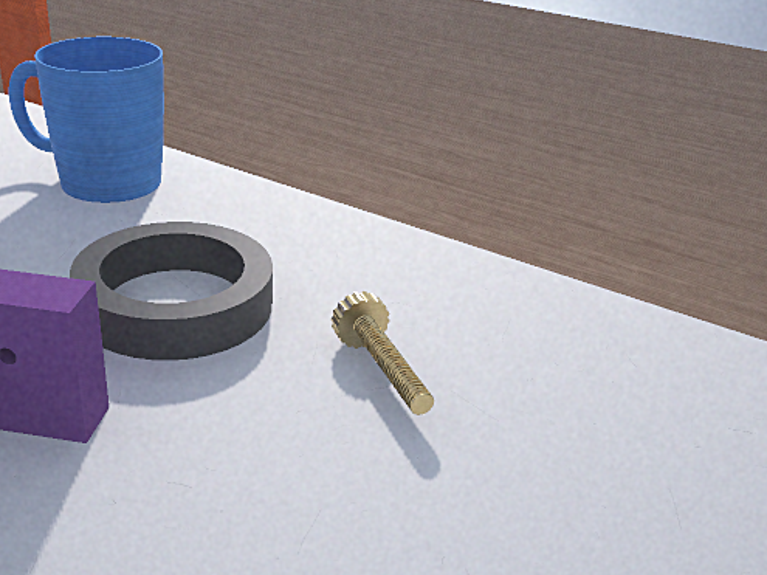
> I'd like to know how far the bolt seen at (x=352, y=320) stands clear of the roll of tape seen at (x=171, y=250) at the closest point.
about 4 cm
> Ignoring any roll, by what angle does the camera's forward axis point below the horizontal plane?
about 30 degrees
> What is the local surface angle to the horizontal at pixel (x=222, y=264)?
about 90 degrees
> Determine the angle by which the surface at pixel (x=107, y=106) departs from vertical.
about 2 degrees
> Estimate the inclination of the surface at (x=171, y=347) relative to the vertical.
about 0 degrees
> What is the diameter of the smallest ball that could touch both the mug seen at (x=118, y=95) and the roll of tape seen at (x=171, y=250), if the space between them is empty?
about 8 cm
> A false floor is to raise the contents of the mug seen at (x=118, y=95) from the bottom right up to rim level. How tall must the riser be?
about 8 cm
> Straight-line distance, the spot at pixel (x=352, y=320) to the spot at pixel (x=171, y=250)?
about 13 cm
